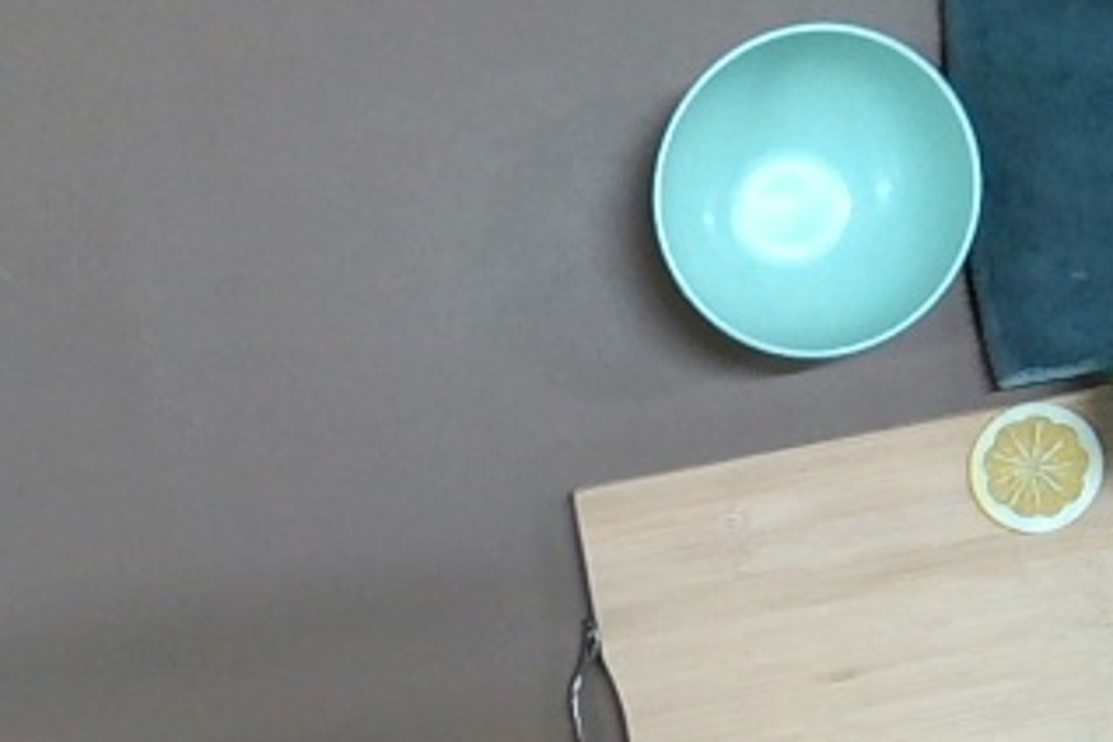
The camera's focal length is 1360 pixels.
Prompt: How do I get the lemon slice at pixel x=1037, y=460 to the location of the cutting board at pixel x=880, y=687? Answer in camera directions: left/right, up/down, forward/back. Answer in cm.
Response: 6.5 left; 10.3 down; 1.9 forward

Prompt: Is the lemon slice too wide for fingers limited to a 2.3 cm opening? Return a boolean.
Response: True

